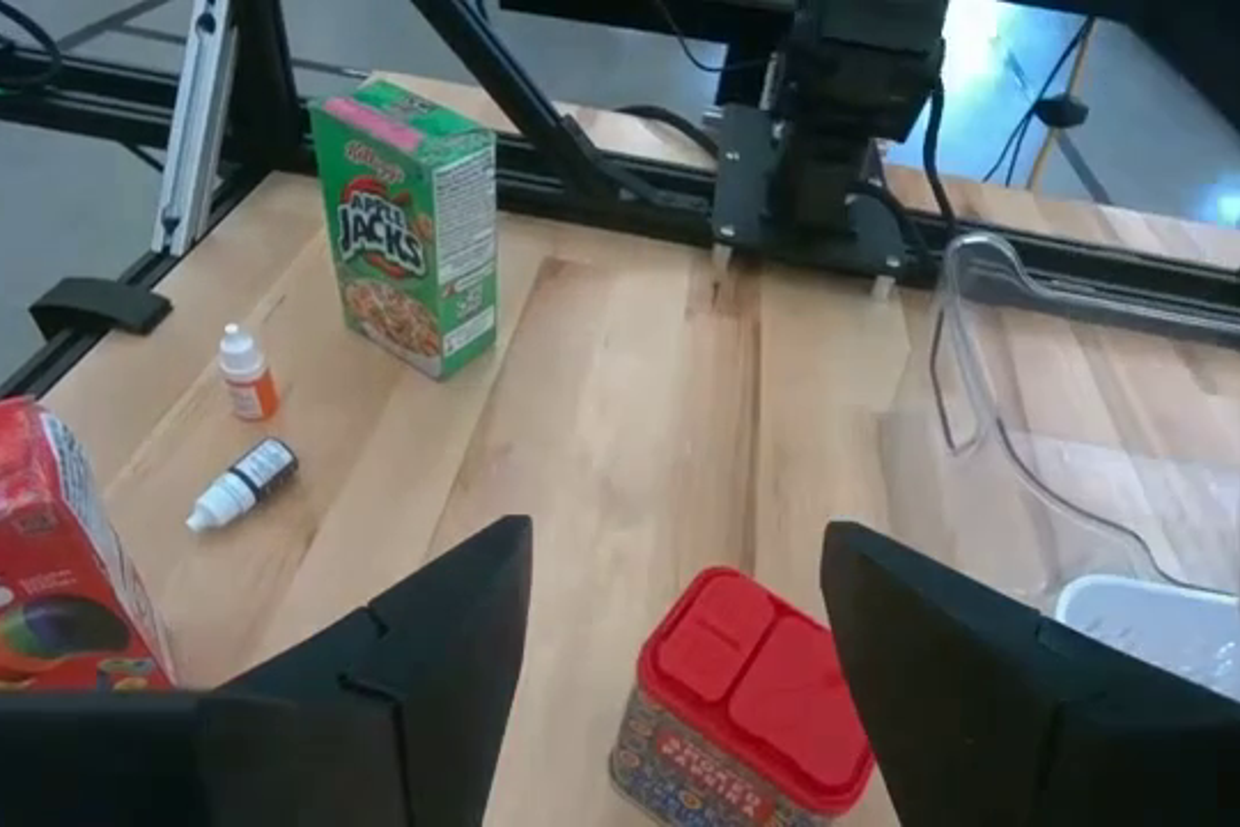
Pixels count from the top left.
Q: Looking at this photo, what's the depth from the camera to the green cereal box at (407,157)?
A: 30.2 centimetres
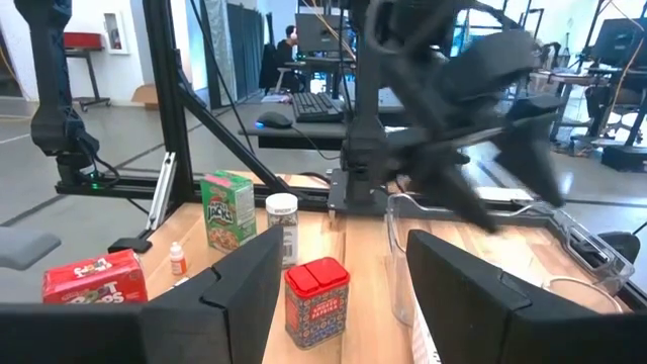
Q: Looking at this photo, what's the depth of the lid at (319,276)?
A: 35.6 centimetres
